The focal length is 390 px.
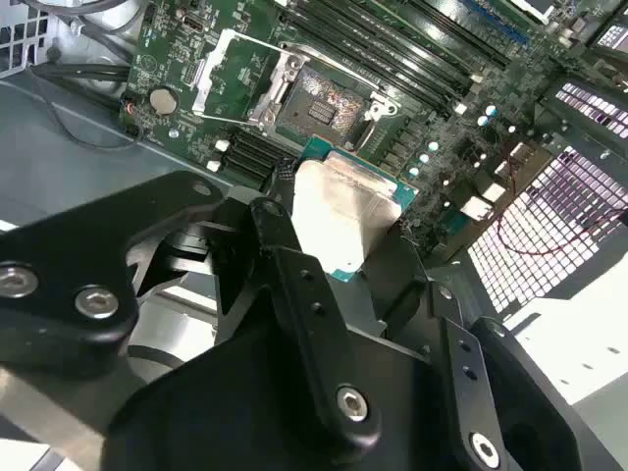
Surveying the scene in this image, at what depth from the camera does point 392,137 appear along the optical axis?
12.52 inches

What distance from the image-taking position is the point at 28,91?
0.297 metres

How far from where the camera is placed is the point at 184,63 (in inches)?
11.38

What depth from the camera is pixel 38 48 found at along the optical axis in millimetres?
283

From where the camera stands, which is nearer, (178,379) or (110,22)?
(178,379)

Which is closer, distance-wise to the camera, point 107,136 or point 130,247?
point 130,247

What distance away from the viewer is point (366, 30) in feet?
0.889

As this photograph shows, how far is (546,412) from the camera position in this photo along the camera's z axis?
8.8 cm

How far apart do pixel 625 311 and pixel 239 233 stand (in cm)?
51.6

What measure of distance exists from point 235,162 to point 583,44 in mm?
255

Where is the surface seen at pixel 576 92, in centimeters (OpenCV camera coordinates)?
(18.3, -9.7, 26.6)

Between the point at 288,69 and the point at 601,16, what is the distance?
0.202 metres

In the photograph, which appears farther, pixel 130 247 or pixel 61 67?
pixel 61 67

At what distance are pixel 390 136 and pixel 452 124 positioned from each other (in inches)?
1.98

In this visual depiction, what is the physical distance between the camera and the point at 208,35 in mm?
278

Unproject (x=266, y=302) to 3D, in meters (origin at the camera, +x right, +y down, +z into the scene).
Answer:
(-0.010, 0.016, 0.088)

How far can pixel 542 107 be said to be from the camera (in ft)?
0.981

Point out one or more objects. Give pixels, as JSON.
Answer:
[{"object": "cpu cover", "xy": [208, 72]}]
